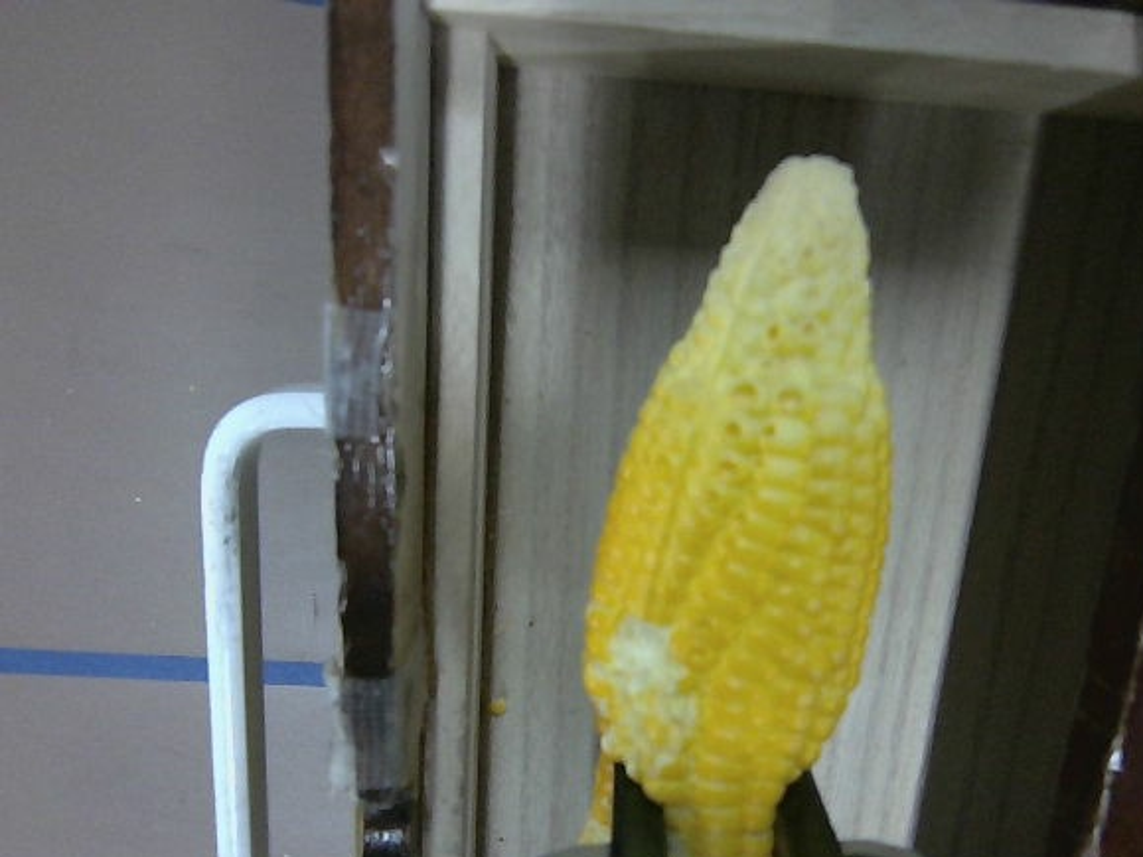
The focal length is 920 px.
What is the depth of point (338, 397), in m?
0.139
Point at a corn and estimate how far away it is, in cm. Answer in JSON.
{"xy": [743, 542], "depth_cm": 12.3}
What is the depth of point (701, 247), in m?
0.212
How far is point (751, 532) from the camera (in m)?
0.123
